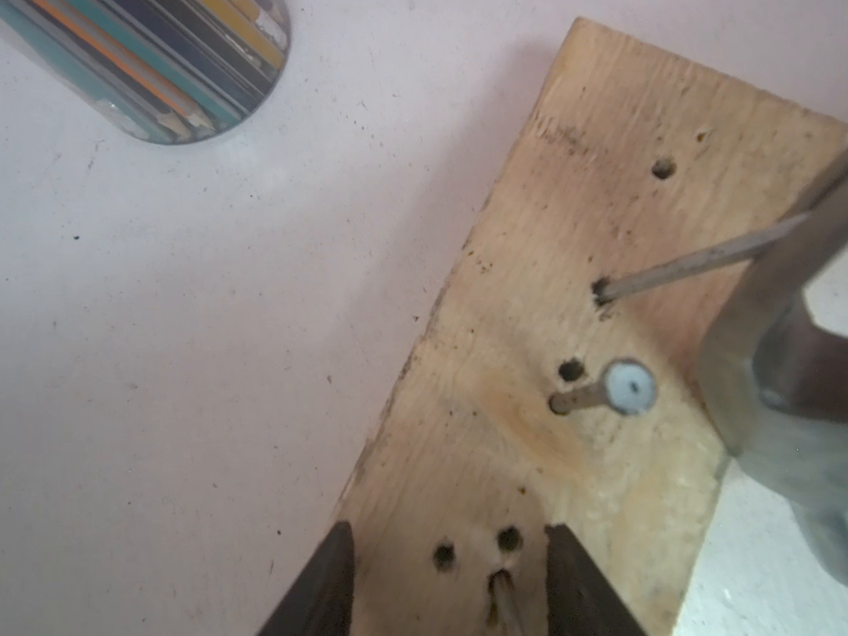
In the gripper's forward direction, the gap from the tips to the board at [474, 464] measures 0.014m.
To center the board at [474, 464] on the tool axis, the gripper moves 0.007m to the right and 0.010m up.
